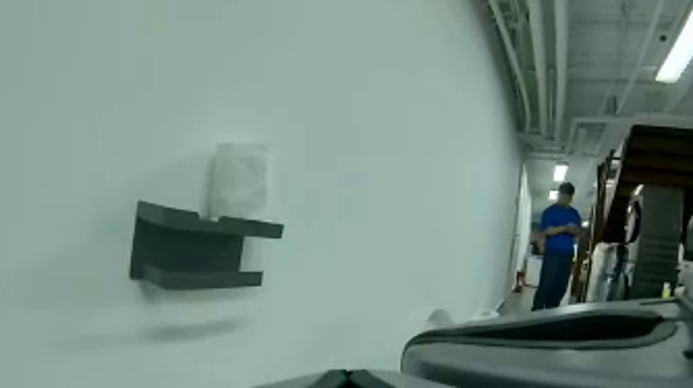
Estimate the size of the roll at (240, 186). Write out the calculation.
Actual size ≈ 9.2 cm
Edges: (239, 216), (243, 143)
Apparent size = sqrt((243 - 239)^2 + (216 - 143)^2) = 73 px
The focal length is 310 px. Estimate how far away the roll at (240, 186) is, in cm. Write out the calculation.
Depth = focal length * actual size / apparent size = 310 * 9.2 / 73 = 39.1 cm
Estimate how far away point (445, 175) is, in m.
1.280
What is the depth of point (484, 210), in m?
2.064
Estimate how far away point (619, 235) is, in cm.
357.4
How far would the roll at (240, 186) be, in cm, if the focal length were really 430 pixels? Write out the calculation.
Depth = focal length * actual size / apparent size = 430 * 9.2 / 73 = 54.2 cm
